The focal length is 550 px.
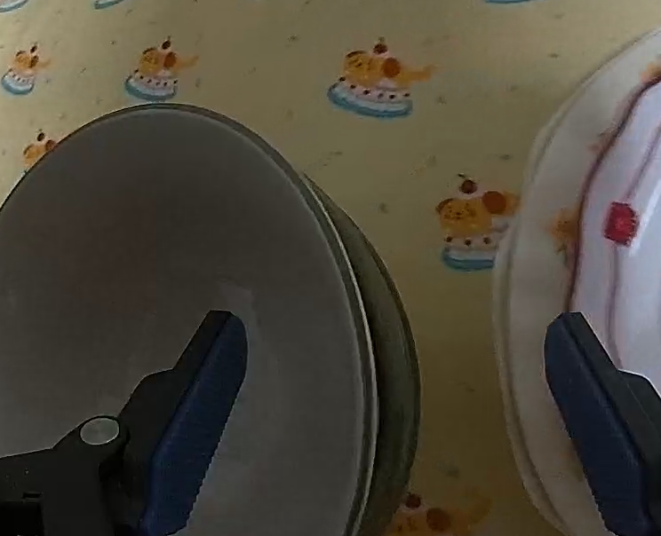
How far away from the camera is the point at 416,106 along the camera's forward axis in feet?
0.687

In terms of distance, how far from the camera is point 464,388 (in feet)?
0.603

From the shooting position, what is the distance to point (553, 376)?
0.361 feet

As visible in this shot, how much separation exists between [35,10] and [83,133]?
26.3 cm

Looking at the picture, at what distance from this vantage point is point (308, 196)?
10.0 cm

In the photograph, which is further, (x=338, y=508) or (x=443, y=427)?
(x=443, y=427)

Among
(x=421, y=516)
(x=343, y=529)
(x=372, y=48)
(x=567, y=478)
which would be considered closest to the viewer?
(x=343, y=529)

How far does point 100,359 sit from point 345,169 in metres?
0.121

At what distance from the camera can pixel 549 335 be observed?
0.363 feet

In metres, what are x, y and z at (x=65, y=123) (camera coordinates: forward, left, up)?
(0.269, 0.148, 0.073)

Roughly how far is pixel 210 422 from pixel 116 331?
54 millimetres

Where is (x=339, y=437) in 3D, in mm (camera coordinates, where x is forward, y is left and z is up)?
(94, -1, -30)

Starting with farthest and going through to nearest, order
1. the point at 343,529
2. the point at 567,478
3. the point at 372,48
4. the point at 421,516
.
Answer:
the point at 372,48 → the point at 421,516 → the point at 567,478 → the point at 343,529

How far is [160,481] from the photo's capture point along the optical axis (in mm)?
79

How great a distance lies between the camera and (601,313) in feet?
0.424

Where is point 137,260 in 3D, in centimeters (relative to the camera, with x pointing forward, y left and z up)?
(13.4, 4.9, 0.1)

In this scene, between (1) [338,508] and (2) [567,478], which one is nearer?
(1) [338,508]

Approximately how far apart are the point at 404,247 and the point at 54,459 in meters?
0.148

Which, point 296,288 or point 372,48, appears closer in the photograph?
point 296,288

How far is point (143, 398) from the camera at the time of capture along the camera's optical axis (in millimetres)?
92

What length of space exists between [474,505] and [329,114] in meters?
0.162

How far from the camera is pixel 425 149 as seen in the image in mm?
205

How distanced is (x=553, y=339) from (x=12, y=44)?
36.6 cm
